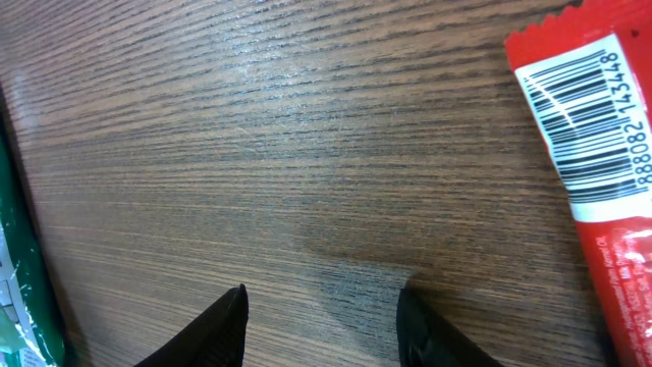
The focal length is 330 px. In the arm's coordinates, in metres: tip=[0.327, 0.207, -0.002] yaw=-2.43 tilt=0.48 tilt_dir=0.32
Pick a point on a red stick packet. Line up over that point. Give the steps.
Red stick packet: at (581, 56)
Spot straight below the gripper: (338, 284)
Offset right in the picture ≈ 0.051 m
Offset up in the picture ≈ 0.065 m
Picture right, in the arm's axes = (cos(yaw), sin(yaw)) = (cos(-2.43), sin(-2.43)) = (-0.757, -0.653)
Picture up, in the arm's axes = (-sin(yaw), cos(yaw)) = (0.653, -0.757)
Move = offset right · picture right + offset up · picture up = 0.051 · (-0.757, -0.653) + 0.065 · (0.653, -0.757) = (0.004, -0.083) m
Target = tip + move = (0.327, 0.207) + (0.004, -0.083) = (0.331, 0.124) m
Length of the move = √(0.004² + (-0.083)²) = 0.083 m
Lined up before the move (within 0.02 m)? 0.083 ≥ 0.02, so no
